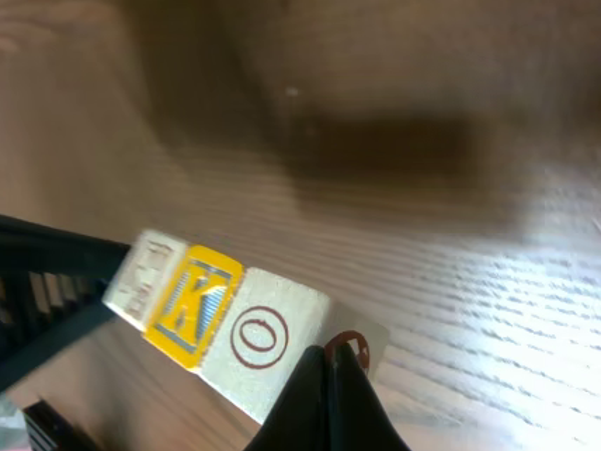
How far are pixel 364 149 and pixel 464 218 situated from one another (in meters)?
0.046

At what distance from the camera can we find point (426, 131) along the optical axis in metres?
0.154

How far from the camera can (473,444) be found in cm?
17.0

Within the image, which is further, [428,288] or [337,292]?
[337,292]

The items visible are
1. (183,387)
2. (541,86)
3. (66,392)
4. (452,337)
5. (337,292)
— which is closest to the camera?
(541,86)

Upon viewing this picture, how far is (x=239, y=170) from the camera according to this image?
0.227m

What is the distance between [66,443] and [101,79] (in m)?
0.401

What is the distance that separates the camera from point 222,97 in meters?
0.222

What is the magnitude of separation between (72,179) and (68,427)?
315mm

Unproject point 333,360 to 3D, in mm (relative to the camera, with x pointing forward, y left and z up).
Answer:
(86, -6, -25)

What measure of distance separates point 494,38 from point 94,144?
28.4 centimetres

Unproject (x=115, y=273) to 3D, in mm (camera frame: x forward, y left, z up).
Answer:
(161, 64, -17)

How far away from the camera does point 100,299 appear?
16.0cm

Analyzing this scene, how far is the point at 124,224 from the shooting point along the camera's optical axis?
1.069 ft

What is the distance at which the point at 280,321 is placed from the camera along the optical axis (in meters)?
0.115

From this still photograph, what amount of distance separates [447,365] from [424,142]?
84 millimetres

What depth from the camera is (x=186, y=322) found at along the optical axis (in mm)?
135

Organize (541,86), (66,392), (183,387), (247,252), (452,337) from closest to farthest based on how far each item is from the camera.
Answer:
(541,86) → (452,337) → (247,252) → (183,387) → (66,392)

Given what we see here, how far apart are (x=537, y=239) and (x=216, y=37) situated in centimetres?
16.6

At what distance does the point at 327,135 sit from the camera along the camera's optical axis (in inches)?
7.21

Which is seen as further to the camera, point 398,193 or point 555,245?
point 398,193

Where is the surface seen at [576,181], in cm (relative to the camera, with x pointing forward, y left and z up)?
(12.6, -7.9, 1.2)
